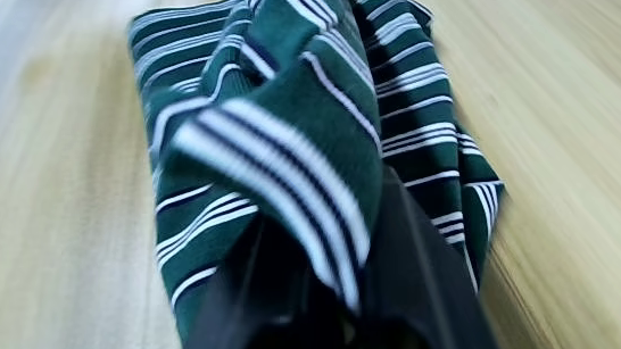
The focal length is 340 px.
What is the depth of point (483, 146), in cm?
17.8
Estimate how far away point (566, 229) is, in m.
0.150
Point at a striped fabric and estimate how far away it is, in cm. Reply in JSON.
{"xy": [296, 115], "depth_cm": 6.3}
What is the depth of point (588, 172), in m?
0.165
